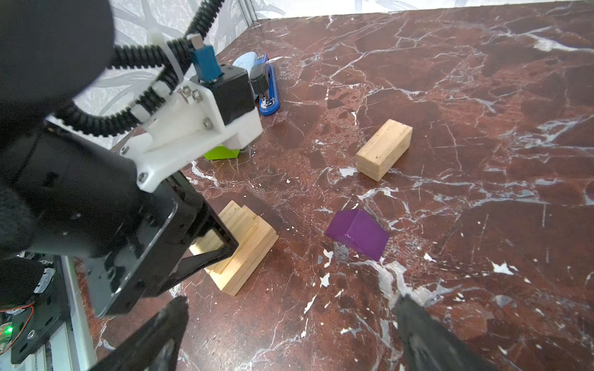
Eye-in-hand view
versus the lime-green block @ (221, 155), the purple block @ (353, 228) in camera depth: closer
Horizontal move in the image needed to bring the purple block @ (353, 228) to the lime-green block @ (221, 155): left.
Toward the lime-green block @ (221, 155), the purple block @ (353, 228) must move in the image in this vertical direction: up.
